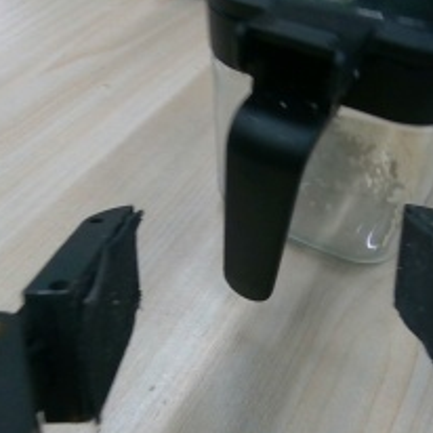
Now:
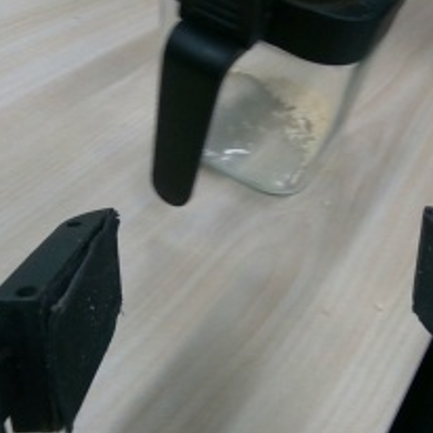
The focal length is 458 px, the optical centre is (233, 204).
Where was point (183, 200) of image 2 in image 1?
[267, 295]
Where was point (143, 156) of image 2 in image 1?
[210, 235]
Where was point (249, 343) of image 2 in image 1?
out of view
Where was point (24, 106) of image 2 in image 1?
[72, 199]
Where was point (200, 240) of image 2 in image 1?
[294, 329]
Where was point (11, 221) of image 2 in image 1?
hidden
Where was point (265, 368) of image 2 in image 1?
out of view
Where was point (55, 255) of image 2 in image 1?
on the gripper
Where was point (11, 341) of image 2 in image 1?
on the gripper
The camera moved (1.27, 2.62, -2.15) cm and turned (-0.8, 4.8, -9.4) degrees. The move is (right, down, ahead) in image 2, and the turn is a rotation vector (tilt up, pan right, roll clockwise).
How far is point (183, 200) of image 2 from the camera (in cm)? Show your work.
Same point in image 1: (267, 295)
Lens distortion: small
Corrected for the turn = (267, 295) rotated by (0.8, -4.8, 9.4) degrees = (214, 289)
Disparity in y = 289 − 200 = 89 px
Pixels from centre = 289 − 204 = 85 px
Depth = (focal length × move down − pixels from centre × move ahead) / disparity = (458 × 2.62 − 85 × (-2.15)) / 89 = (1199.96 − (-182.75)) / 89 = 1382.71 / 89 = 15.5 cm
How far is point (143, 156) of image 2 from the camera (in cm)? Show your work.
Same point in image 1: (210, 235)
Lens distortion: small
Corrected for the turn = (210, 235) rotated by (0.8, -4.8, 9.4) degrees = (167, 221)
Disparity in y = 221 − 156 = 65 px
Pixels from centre = 221 − 204 = 17 px
Depth = (focal length × move down − pixels from centre × move ahead) / disparity = (458 × 2.62 − 17 × (-2.15)) / 65 = (1199.96 − (-36.55)) / 65 = 1236.51 / 65 = 19.0 cm
